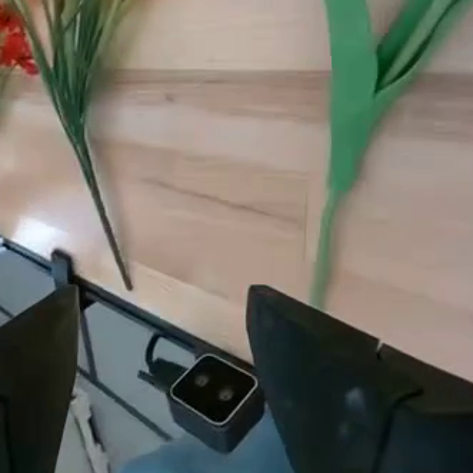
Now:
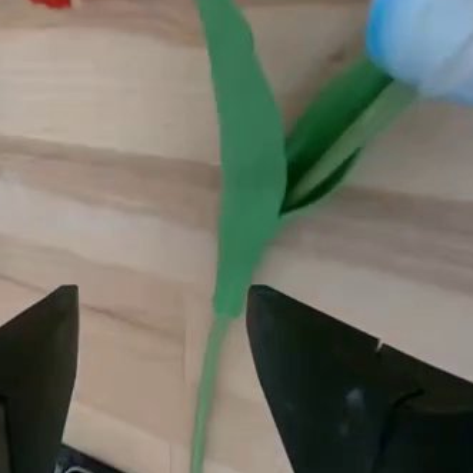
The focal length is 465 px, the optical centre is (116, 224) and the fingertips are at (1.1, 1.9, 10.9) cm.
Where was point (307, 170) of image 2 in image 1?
[394, 59]
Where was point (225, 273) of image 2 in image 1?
[335, 156]
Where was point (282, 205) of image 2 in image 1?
[374, 90]
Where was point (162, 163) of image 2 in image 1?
[293, 75]
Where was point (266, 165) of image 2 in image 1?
[364, 56]
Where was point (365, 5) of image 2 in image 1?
out of view
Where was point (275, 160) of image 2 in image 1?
[370, 51]
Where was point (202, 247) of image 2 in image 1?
[320, 138]
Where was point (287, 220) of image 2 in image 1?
[379, 101]
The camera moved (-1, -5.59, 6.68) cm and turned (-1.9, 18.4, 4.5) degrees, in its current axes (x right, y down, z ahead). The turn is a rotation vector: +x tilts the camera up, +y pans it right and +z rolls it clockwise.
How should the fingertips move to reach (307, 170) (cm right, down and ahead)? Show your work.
Match in image 1: (394, 59)
Lens distortion: small
Corrected for the turn = (394, 59) rotated by (1.9, -18.4, -4.5) degrees = (209, 48)
Disparity in y = 48 - 170 = -122 px
Pixels from centre = 48 - 224 = -176 px
Depth = (focal length * move down - pixels from centre * move ahead) / disparity = (465 * (-5.59) - (-176) * 6.68) / (-122) = (-2599.35 - (-1175.68)) / (-122) = -1423.67 / (-122) = 11.7 cm
Right of the camera = (x - centre x) * depth / focal length = (307 - 116) * 11.7 / 465 = 4.8 cm
Down from the camera = (y - centre y) * depth / focal length = (170 - 224) * 11.7 / 465 = -1.4 cm
Offset = (right, down, depth) - fingertips = (4.8, -1.4, 11.7) - (1.1, 1.9, 10.9) = (3.7, -3.3, 0.8) cm
If I closed now, would that point be between the fingertips? no
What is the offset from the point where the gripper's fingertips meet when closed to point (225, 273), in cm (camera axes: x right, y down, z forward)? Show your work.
Match in image 1: (335, 156)
Lens distortion: small
Corrected for the turn = (335, 156) rotated by (1.9, -18.4, -4.5) degrees = (167, 137)
Disparity in y = 137 - 273 = -136 px
Pixels from centre = 137 - 224 = -87 px
Depth = (focal length * move down - pixels from centre * move ahead) / disparity = (465 * (-5.59) - (-87) * 6.68) / (-136) = (-2599.35 - (-581.16)) / (-136) = -2018.19 / (-136) = 14.8 cm
Right of the camera = (x - centre x) * depth / focal length = (225 - 116) * 14.8 / 465 = 3.5 cm
Down from the camera = (y - centre y) * depth / focal length = (273 - 224) * 14.8 / 465 = 1.6 cm
Offset = (right, down, depth) - fingertips = (3.5, 1.6, 14.8) - (1.1, 1.9, 10.9) = (2.4, -0.3, 3.9) cm
If I closed now, would that point be between the fingertips? no
